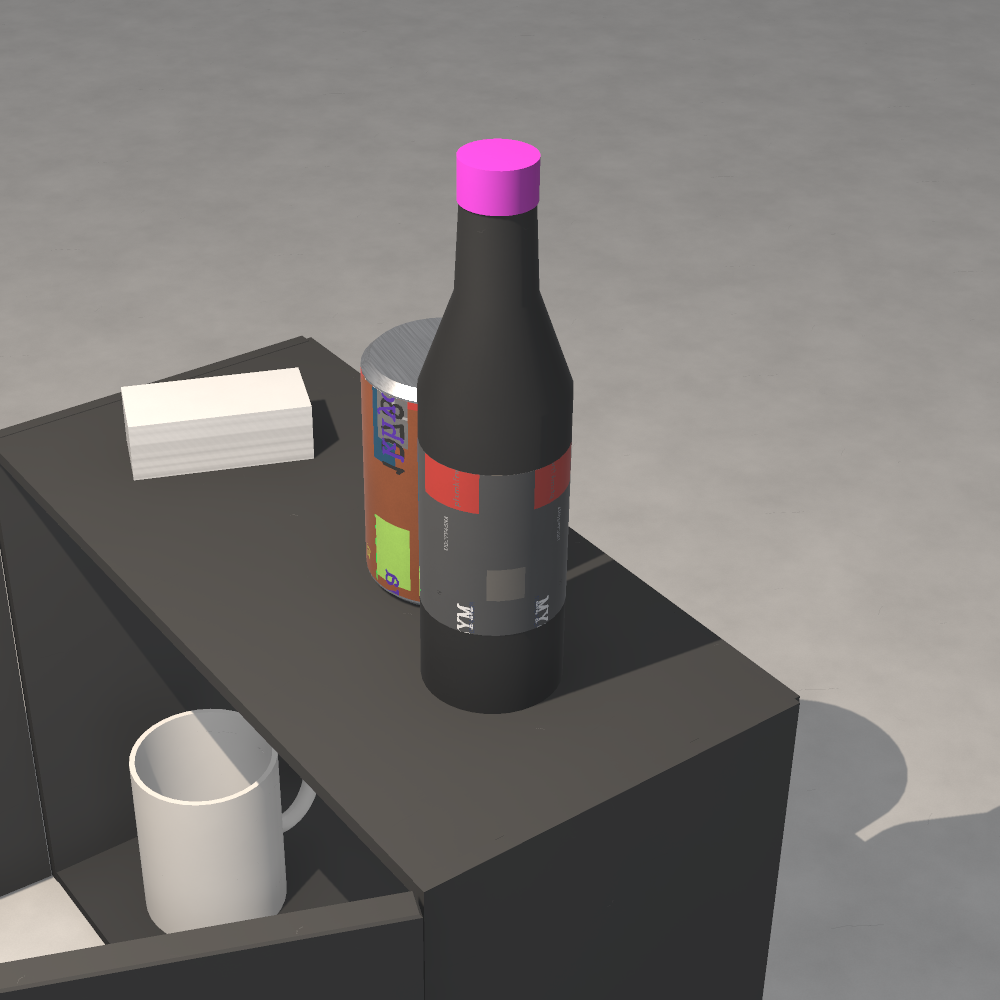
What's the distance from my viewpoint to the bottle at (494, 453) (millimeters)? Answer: 700
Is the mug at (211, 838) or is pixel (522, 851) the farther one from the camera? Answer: mug at (211, 838)
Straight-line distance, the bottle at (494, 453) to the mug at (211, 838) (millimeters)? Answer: 403
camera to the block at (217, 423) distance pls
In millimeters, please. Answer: 909
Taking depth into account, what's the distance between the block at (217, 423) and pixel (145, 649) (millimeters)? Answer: 210
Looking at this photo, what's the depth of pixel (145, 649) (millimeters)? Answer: 1067
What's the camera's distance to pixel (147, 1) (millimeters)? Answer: 2470
